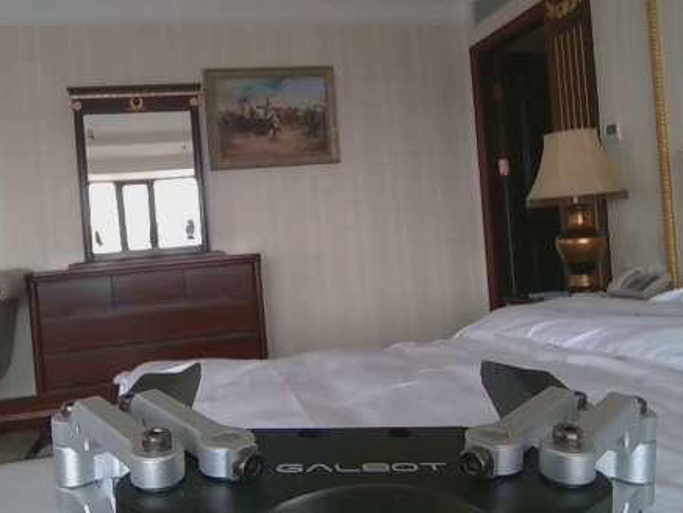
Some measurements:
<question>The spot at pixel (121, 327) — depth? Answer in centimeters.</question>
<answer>Close to 304 cm.</answer>
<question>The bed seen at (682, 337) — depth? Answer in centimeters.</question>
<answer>Close to 134 cm.</answer>
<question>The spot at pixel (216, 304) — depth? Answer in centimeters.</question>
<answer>Close to 318 cm.</answer>
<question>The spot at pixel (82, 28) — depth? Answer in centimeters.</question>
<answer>Close to 341 cm.</answer>
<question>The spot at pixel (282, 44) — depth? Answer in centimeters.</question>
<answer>Close to 374 cm.</answer>
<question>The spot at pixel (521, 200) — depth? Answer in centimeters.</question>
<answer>Close to 400 cm.</answer>
